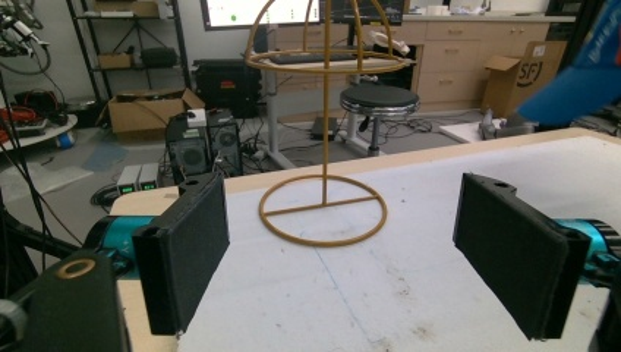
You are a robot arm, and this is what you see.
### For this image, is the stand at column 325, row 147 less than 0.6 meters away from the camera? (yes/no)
yes

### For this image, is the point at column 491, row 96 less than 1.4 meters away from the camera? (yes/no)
no

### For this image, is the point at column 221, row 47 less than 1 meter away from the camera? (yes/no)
no

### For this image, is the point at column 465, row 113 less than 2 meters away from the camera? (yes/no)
no

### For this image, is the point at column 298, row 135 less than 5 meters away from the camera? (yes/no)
yes

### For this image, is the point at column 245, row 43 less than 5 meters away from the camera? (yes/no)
yes

